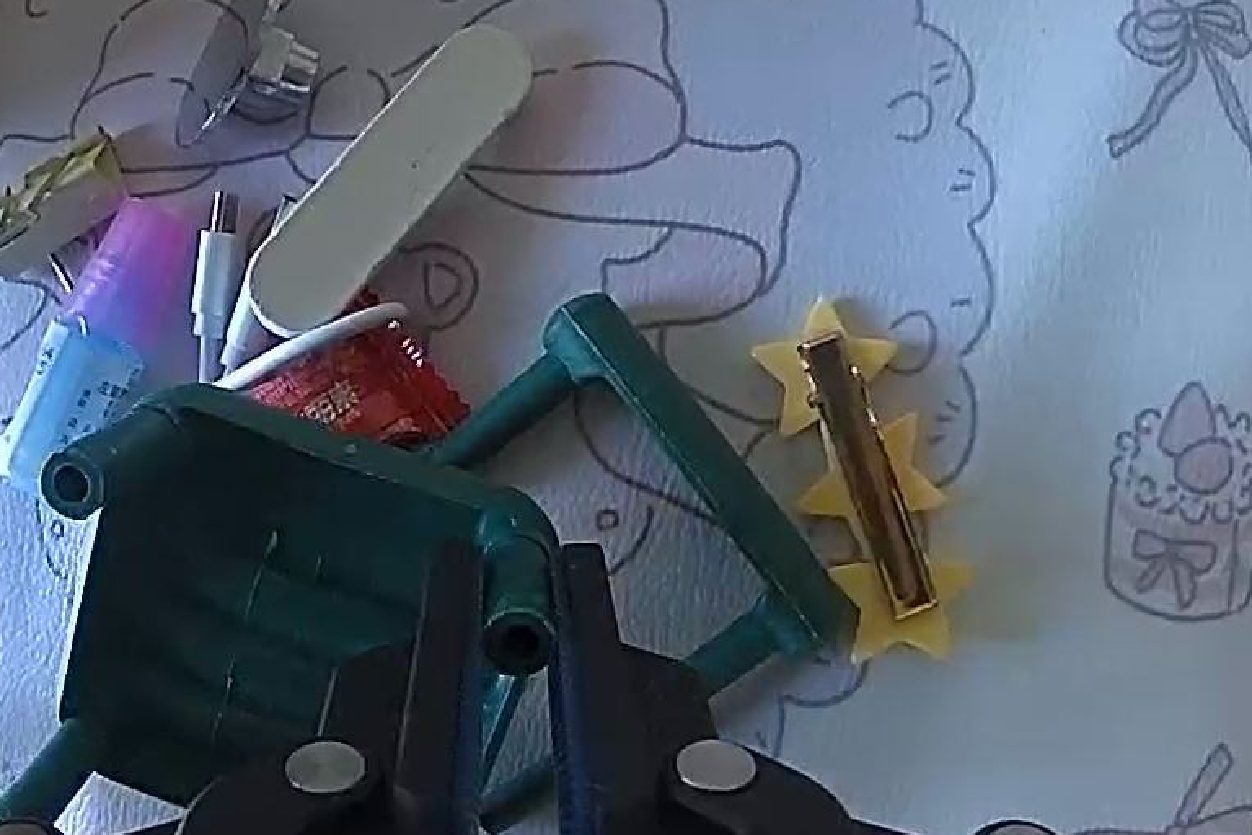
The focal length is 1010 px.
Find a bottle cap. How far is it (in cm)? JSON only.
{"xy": [149, 251], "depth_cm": 17.3}
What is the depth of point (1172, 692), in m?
0.131
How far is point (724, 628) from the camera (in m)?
0.147
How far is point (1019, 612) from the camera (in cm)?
14.0
